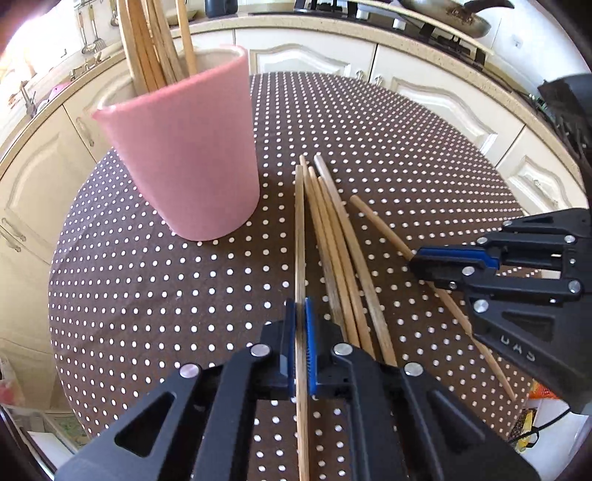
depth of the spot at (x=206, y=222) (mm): 129
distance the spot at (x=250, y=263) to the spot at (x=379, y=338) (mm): 90
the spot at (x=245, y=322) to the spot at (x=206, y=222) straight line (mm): 63
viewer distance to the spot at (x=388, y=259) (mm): 144
